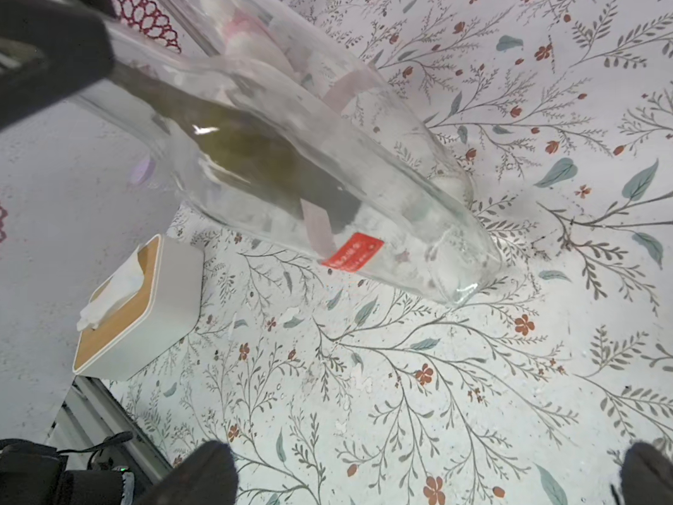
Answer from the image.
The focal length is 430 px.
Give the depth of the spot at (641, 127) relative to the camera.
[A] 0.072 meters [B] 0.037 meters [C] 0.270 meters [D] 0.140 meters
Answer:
C
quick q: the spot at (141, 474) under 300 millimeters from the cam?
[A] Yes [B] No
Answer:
B
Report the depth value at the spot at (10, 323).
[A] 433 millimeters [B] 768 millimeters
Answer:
B
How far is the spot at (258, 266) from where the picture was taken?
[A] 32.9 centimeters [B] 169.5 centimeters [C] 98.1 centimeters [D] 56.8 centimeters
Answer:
D
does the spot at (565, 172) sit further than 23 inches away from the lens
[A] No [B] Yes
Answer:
A
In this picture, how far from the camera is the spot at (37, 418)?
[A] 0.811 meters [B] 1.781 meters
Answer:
A
